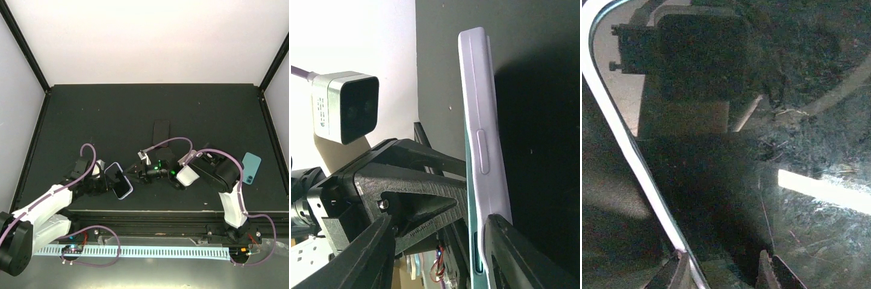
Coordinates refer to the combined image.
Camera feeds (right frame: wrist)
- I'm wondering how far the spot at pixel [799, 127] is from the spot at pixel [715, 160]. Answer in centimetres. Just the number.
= 2.7
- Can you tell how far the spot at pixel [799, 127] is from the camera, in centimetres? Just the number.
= 9.5
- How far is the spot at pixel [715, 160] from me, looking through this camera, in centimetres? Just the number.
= 9.2
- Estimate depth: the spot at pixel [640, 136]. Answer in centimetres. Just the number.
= 8.7
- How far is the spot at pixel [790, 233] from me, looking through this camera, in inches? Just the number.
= 4.0
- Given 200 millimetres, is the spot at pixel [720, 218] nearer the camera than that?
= Yes.
